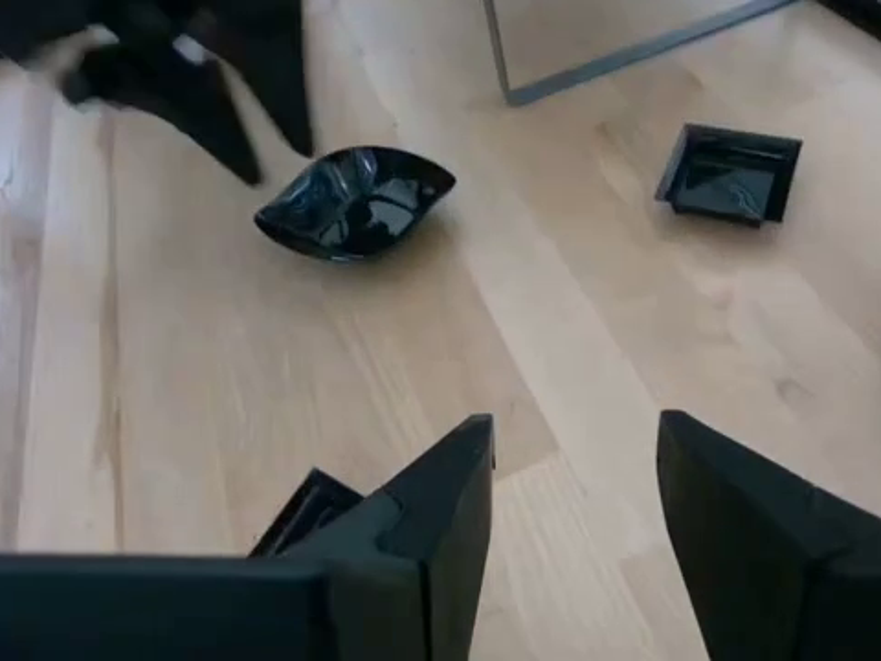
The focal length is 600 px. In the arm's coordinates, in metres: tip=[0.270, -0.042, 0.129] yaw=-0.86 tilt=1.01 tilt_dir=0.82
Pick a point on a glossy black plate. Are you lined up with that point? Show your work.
Glossy black plate: at (353, 204)
Spot straight below the gripper: (608, 600)
Error right in the picture: about -0.118 m
Error up in the picture: about 0.198 m
Picture right, in the arm's axes = (cos(yaw), sin(yaw)) = (cos(-0.86), sin(-0.86)) = (0.652, -0.758)
Picture up, in the arm's axes = (-sin(yaw), cos(yaw)) = (0.758, 0.652)
Move = error right * picture right + error up * picture up = -0.118 * (0.652, -0.758) + 0.198 * (0.758, 0.652) = (0.073, 0.219) m
Target = tip + move = (0.270, -0.042) + (0.073, 0.219) = (0.343, 0.177) m
Length of the move = sqrt(0.073^2 + 0.219^2) = 0.231 m
Lined up (within 0.02 m)? 0.231 >= 0.02, so no
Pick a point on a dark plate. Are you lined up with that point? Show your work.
Dark plate: at (733, 168)
Spot straight below the gripper: (608, 600)
Error right in the picture: about 0.086 m
Error up in the picture: about 0.209 m
Picture right, in the arm's axes = (cos(yaw), sin(yaw)) = (cos(-0.86), sin(-0.86)) = (0.652, -0.758)
Picture up, in the arm's axes = (-sin(yaw), cos(yaw)) = (0.758, 0.652)
Move = error right * picture right + error up * picture up = 0.086 * (0.652, -0.758) + 0.209 * (0.758, 0.652) = (0.214, 0.071) m
Target = tip + move = (0.270, -0.042) + (0.214, 0.071) = (0.484, 0.029) m
Length of the move = sqrt(0.214^2 + 0.071^2) = 0.225 m
Lined up (within 0.02 m)? 0.225 >= 0.02, so no
